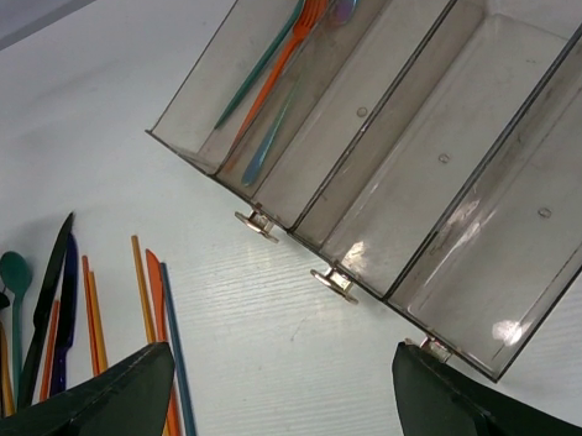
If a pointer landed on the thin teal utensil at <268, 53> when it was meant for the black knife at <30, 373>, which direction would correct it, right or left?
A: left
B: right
A
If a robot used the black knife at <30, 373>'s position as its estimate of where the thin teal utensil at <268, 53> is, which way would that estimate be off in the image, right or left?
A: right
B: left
B
